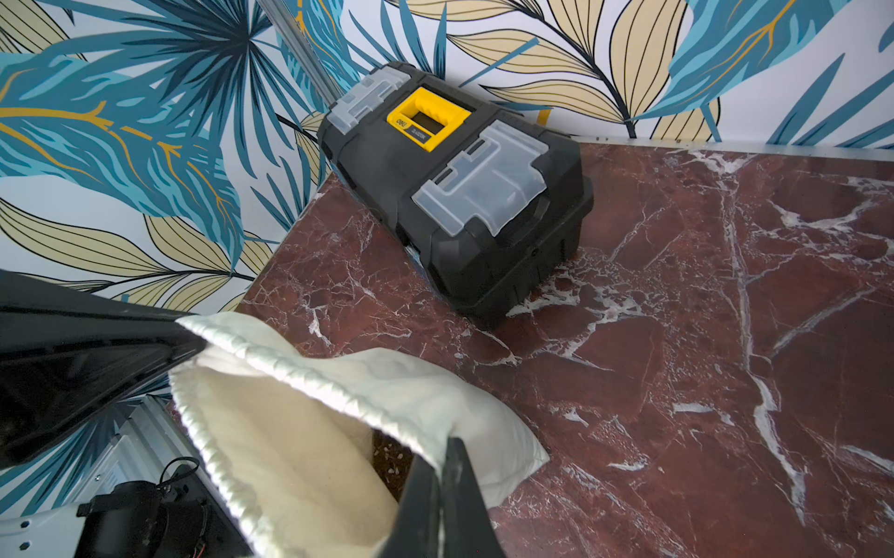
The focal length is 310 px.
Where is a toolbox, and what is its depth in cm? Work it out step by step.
Position in the image: (473, 182)
Endpoints: (394, 234), (521, 118)
Size in pixels = √((521 - 394)² + (234 - 118)²) = 172 px
True size ≈ 18.5 cm
Depth = focal length · true size / size in pixels = 310 · 18.5 / 172 = 33.3 cm
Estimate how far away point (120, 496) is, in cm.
35.7
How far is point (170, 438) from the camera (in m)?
0.56
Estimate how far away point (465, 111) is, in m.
0.39
